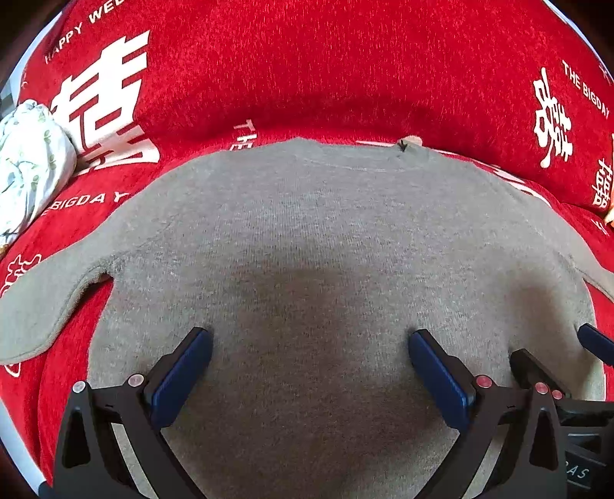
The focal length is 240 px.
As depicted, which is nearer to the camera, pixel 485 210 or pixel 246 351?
pixel 246 351

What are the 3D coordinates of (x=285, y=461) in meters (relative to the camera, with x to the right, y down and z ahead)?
(-0.010, 0.084, 0.073)

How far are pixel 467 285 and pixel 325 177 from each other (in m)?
0.15

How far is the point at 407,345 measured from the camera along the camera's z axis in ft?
0.35

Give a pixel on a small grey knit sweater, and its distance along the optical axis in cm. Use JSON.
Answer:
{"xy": [307, 230], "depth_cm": 15.8}

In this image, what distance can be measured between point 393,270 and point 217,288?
103mm

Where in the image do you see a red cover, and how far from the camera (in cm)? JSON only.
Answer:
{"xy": [292, 69], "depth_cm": 22.2}

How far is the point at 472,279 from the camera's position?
0.429ft

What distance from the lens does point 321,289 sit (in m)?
0.13

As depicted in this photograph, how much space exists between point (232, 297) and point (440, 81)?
1.141ft

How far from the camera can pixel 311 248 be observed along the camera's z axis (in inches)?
5.81

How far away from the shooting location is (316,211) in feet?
0.57

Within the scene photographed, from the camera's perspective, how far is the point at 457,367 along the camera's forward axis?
71 mm

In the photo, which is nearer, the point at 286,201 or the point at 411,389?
the point at 411,389

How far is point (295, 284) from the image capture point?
0.13 m

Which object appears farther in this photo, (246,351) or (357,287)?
(357,287)

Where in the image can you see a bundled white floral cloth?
(31, 161)

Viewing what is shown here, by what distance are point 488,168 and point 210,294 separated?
0.44 m

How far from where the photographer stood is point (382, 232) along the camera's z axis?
15.8 cm

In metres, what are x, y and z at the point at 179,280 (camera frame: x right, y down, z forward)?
(-0.079, 0.011, 0.129)
